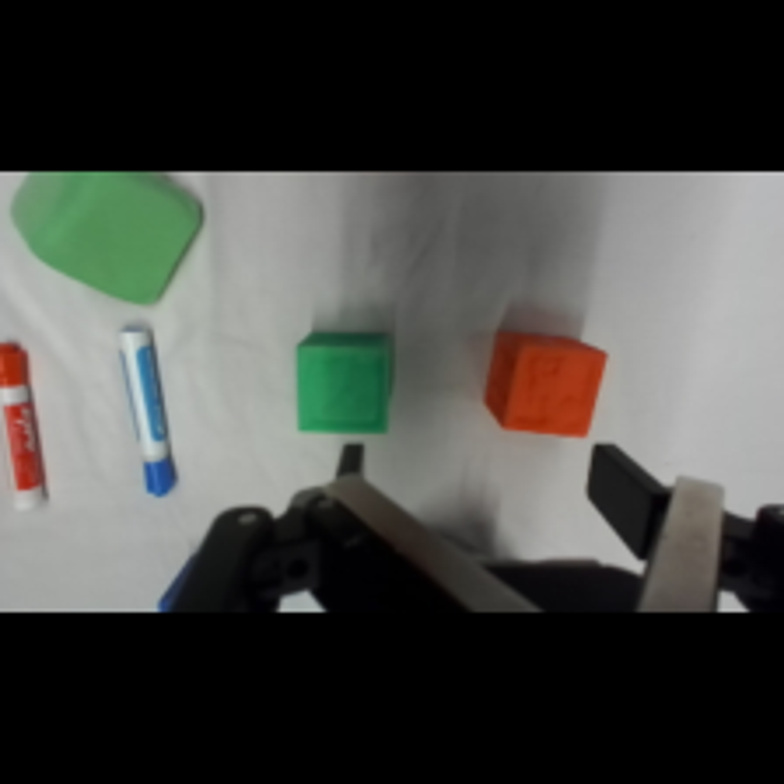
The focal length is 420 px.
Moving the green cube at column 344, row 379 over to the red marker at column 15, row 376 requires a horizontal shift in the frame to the left.
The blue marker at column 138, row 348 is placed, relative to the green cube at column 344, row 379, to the left in this shot.
